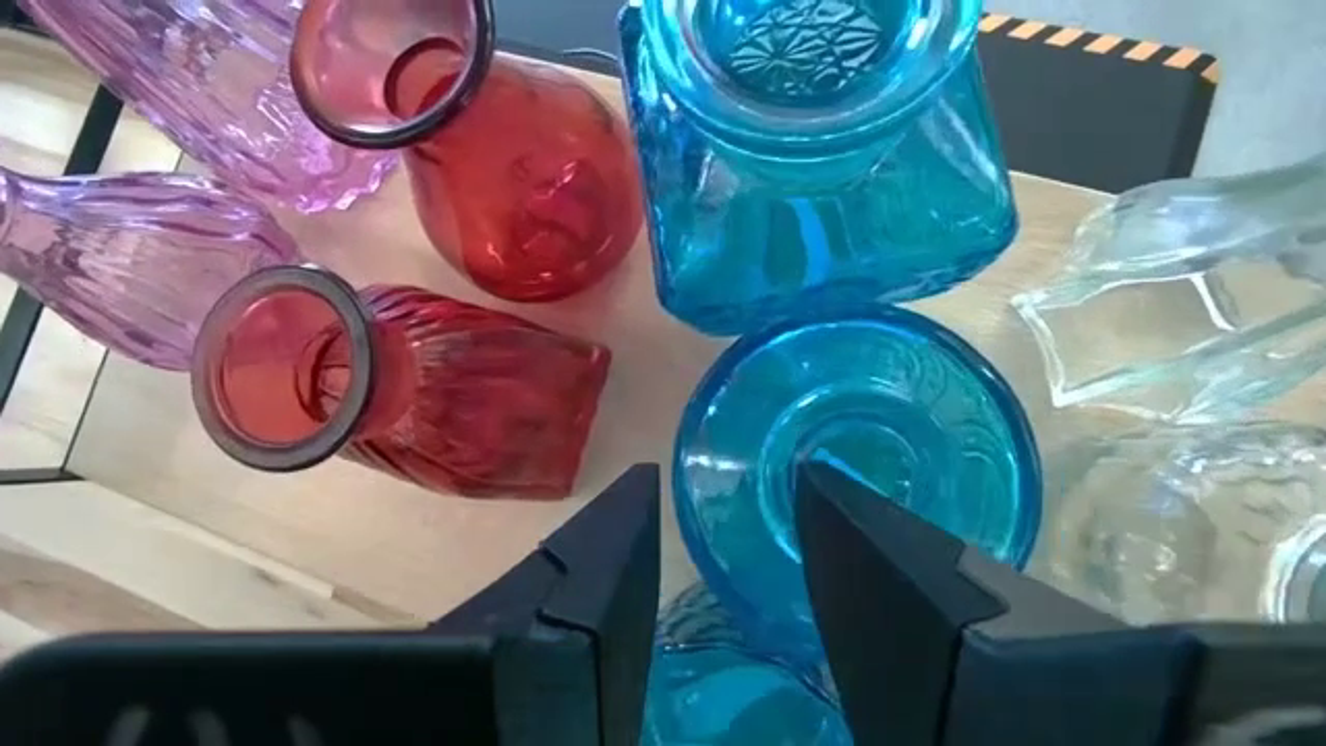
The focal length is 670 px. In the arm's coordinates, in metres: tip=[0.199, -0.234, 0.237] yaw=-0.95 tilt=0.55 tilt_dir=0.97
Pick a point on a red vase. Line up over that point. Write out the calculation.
Red vase: pixel (394, 376)
Going straight down, the gripper lands at: (779, 481)
Error right in the image ~ -0.066 m
Error up in the image ~ 0.021 m
Image right, in the arm's axes = (cos(yaw), sin(yaw)) = (cos(-0.95), sin(-0.95)) = (0.582, -0.813)
Image up, in the arm's axes = (-sin(yaw), cos(yaw)) = (0.813, 0.582)
Move = error right * image right + error up * image up = -0.066 * (0.582, -0.813) + 0.021 * (0.813, 0.582) = (-0.021, 0.066) m
New position = tip + move = (0.199, -0.234) + (-0.021, 0.066) = (0.178, -0.168) m
Distance to move = sqrt((-0.021)**2 + 0.066**2) = 0.069 m
Lined up before the move (within 0.02 m)? 0.069 >= 0.02, so no
